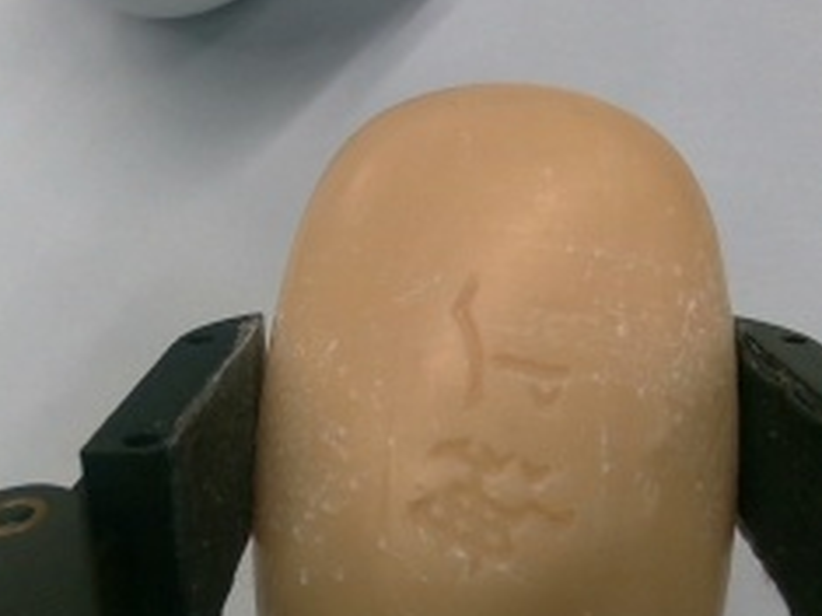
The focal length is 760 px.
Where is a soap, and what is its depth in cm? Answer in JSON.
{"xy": [494, 449], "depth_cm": 8.2}
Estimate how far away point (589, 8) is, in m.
0.199
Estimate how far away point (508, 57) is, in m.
0.197
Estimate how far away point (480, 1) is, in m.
0.201
